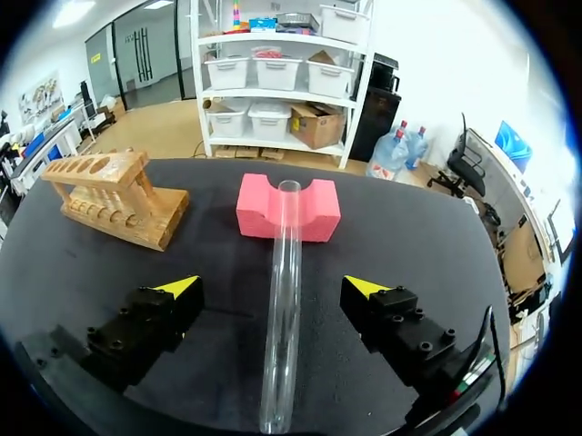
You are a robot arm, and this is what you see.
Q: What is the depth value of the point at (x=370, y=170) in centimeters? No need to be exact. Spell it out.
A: One hundred forty-one centimetres.
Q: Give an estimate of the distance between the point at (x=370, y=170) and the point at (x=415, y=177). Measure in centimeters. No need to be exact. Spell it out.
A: Sixty-two centimetres.
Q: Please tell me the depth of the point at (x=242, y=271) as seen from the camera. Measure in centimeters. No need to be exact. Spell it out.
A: Fifteen centimetres.
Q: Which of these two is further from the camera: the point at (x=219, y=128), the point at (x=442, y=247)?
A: The point at (x=219, y=128).
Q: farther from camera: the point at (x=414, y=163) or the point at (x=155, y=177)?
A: The point at (x=414, y=163).
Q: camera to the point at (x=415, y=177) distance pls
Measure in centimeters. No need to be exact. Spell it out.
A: One hundred fifty-four centimetres.
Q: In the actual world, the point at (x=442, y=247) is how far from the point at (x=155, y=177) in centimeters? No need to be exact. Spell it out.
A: Thirty-eight centimetres.
